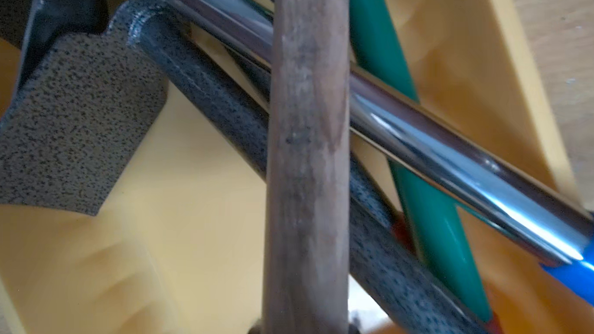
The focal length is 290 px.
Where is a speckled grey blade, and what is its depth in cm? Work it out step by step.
Pixel: (51, 158)
Opposite edges: (20, 89), (127, 162)
Apparent span = sqrt((127 - 20)^2 + (162 - 89)^2) = 130 px
Physical span: about 6.4 cm
Depth = focal length * physical span / apparent span = 290 * 6.4 / 130 = 14.3 cm
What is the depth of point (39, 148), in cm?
13.8
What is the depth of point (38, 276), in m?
0.146
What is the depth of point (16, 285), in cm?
13.6
